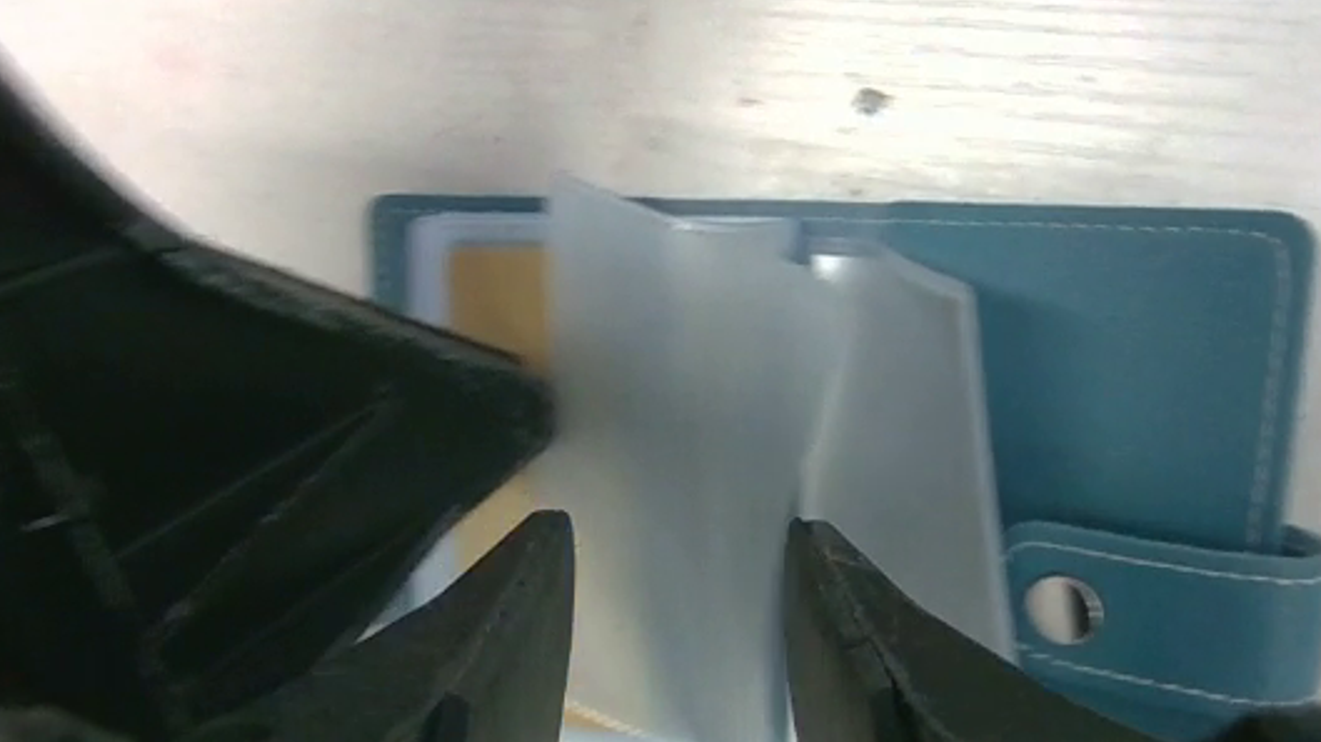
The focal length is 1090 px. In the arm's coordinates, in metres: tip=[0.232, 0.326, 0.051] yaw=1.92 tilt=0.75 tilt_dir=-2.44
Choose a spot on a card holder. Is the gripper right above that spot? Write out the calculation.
Card holder: pixel (1142, 301)
Spot straight below the gripper: (716, 505)
Offset right in the picture ~ 0.060 m
Offset up in the picture ~ 0.033 m
Picture right, in the arm's axes = (cos(yaw), sin(yaw)) = (cos(1.92), sin(1.92)) = (-0.342, 0.940)
Picture up, in the arm's axes = (-sin(yaw), cos(yaw)) = (-0.940, -0.342)
Move = offset right * picture right + offset up * picture up = 0.060 * (-0.342, 0.940) + 0.033 * (-0.940, -0.342) = (-0.052, 0.045) m
Goal = tip + move = (0.232, 0.326) + (-0.052, 0.045) = (0.180, 0.371) m
Distance to move = sqrt((-0.052)**2 + 0.045**2) = 0.069 m
Lined up (within 0.02 m)? 0.069 >= 0.02, so no
